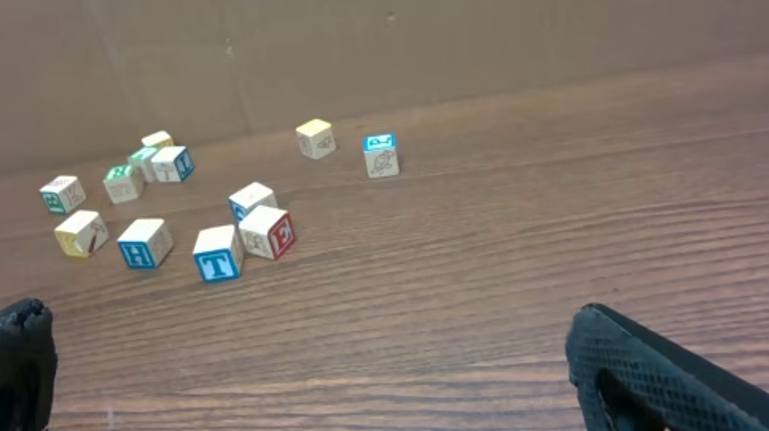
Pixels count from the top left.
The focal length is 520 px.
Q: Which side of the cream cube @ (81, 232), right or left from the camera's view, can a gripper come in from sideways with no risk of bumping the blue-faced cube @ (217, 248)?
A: Left
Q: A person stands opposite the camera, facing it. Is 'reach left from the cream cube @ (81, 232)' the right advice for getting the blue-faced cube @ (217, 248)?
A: Yes
